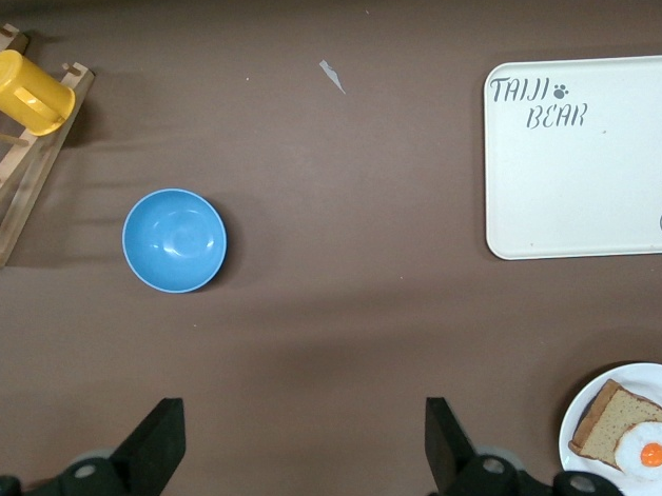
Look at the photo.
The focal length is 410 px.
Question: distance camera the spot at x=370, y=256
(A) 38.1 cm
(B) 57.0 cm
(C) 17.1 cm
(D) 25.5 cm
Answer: B

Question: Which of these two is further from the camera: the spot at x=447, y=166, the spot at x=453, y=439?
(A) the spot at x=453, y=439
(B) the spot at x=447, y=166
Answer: B

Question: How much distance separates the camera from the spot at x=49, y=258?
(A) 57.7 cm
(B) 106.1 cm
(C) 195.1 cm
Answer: A

